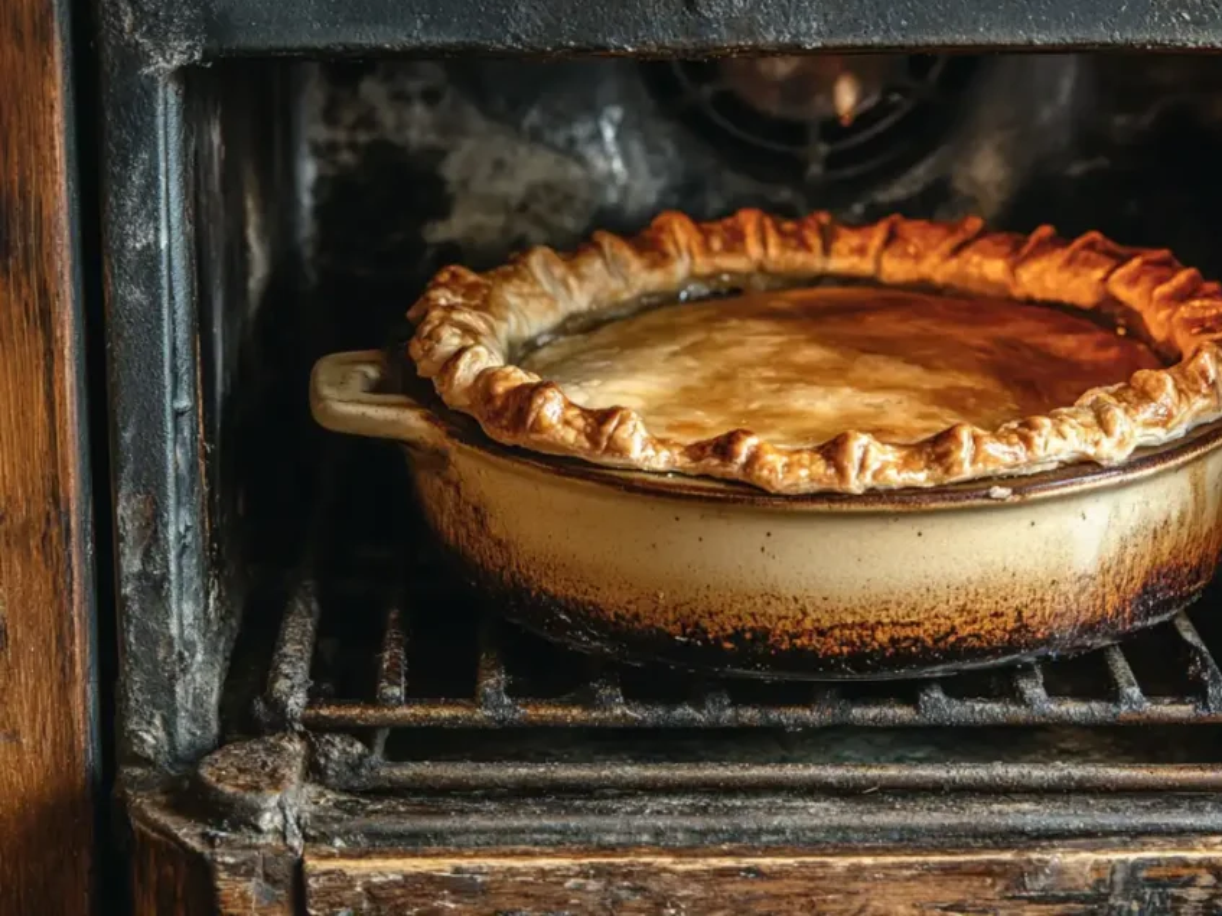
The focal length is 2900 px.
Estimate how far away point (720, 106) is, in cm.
108.0
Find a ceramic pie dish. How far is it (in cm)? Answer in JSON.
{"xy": [837, 440], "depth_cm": 84.8}
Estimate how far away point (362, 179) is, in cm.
107.9
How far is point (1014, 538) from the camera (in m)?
0.86
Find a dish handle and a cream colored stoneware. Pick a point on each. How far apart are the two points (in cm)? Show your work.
Dish handle: at (367, 404), depth ≈ 90.8 cm
Cream colored stoneware: at (837, 543), depth ≈ 85.4 cm
Difference across the image ≈ 15.1 cm
Depth difference = 90.8 - 85.4 = 5.4 cm
Distance = √(difference across the image² + depth difference²) = √(15.1² + 5.4²) = 16.0 cm
